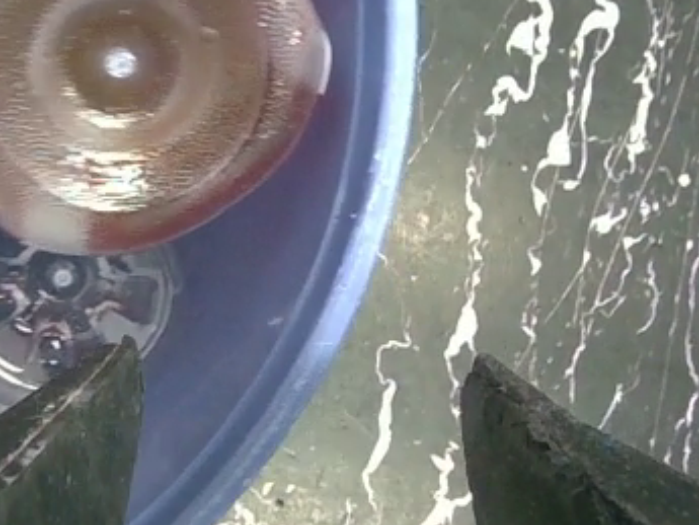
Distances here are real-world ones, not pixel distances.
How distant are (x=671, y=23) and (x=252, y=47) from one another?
404 millimetres

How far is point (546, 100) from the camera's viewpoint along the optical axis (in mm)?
467

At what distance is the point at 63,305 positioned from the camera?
0.202m

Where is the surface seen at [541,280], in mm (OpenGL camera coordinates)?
(102, -10, -472)

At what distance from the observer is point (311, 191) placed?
16.3 cm

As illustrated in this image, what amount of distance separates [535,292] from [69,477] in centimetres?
38.7

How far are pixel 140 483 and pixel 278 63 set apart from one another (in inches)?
3.09

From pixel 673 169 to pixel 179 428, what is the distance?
40.0 centimetres

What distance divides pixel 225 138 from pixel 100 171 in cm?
2.2

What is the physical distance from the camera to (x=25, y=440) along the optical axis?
9.8cm

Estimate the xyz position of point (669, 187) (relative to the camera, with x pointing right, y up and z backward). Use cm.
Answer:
(17.7, 4.2, -49.3)

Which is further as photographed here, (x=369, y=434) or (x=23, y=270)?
(x=369, y=434)

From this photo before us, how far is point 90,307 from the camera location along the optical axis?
20.3 cm

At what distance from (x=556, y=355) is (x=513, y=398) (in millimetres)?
369

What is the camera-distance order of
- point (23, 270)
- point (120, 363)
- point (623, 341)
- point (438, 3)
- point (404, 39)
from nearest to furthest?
point (120, 363) < point (404, 39) < point (23, 270) < point (438, 3) < point (623, 341)

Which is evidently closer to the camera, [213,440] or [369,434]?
[213,440]

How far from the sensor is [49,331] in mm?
203

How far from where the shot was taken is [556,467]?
93 mm

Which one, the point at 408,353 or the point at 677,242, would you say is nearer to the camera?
the point at 408,353

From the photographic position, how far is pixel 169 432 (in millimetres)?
164

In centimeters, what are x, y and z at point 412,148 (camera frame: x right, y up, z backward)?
(3.1, 5.8, -44.6)

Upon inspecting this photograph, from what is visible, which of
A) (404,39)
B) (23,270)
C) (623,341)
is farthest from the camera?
(623,341)

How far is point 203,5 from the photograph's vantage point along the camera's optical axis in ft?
0.461
